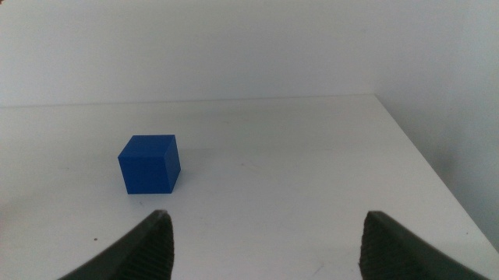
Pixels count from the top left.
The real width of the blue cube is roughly 7.0 centimetres.
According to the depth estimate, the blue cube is 39.1 centimetres from the camera.
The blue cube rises 5.2 centimetres from the tabletop.
